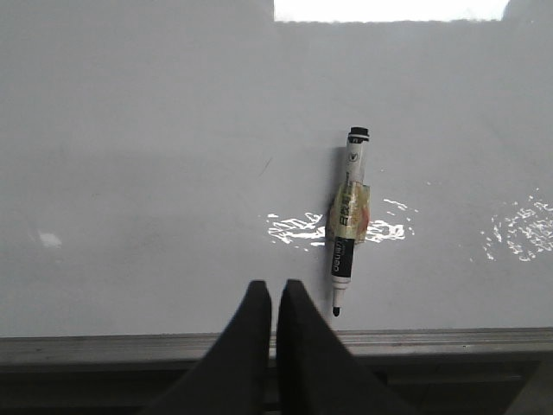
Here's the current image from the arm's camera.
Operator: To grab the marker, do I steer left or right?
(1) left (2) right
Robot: 2
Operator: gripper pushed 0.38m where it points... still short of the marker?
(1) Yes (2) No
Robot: 2
